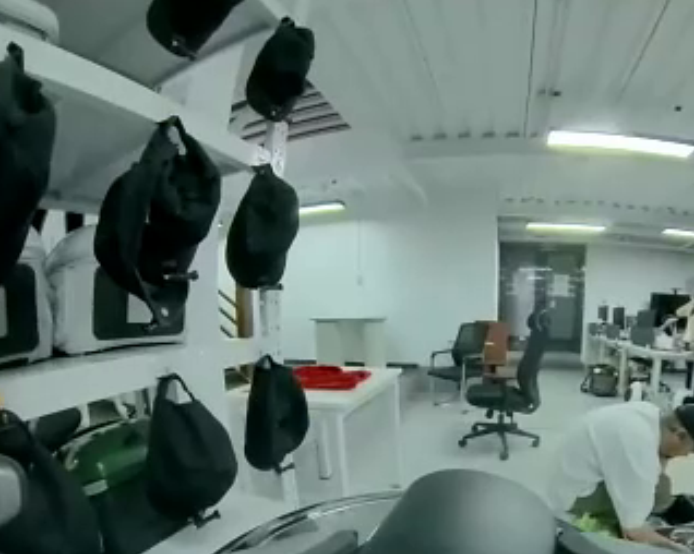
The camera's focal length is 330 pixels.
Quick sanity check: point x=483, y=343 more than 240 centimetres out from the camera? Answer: yes
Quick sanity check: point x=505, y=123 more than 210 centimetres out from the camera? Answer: yes
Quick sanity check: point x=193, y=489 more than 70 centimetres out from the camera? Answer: no
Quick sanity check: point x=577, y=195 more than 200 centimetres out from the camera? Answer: yes
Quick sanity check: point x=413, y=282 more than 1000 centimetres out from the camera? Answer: no
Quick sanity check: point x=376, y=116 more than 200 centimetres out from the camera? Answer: yes
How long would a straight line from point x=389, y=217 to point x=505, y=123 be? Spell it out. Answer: two hundred fifteen centimetres
